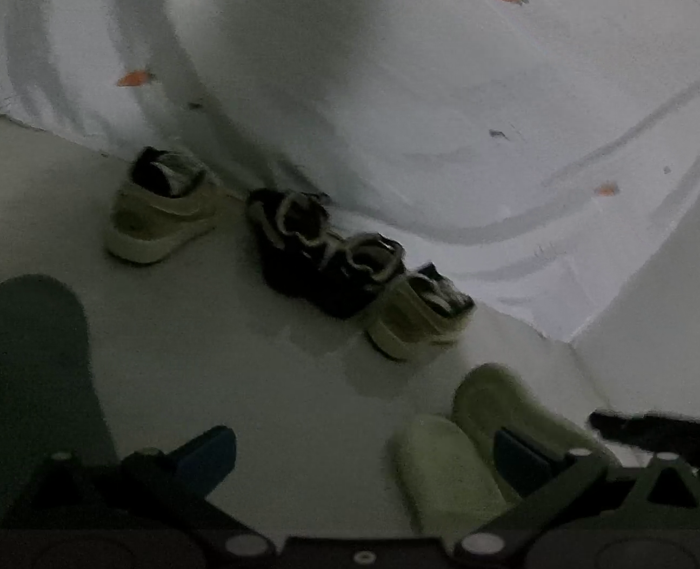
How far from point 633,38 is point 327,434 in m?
0.858

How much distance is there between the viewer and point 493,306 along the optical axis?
2.851 ft

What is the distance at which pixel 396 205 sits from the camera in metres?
0.705

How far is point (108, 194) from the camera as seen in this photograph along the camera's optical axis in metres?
0.469

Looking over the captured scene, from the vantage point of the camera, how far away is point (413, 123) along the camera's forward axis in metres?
0.617

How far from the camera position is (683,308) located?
0.696m

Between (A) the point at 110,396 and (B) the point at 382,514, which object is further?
(B) the point at 382,514

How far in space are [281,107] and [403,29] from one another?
223mm

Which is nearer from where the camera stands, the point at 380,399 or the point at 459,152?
the point at 380,399

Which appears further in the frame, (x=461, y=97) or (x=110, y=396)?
(x=461, y=97)

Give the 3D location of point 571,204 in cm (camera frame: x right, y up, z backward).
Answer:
(45.6, 17.6, -73.4)

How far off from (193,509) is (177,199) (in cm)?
37.6

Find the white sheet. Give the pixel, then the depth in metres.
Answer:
[413, 90], 0.583 metres

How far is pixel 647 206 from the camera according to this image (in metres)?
0.745

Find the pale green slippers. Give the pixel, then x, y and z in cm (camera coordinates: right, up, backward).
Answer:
(454,474), at (9.5, -17.2, -32.8)

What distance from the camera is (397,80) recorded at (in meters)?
0.571

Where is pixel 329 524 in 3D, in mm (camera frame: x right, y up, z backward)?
(-18, -186, -273)

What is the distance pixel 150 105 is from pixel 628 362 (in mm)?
1133

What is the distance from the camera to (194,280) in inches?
16.93
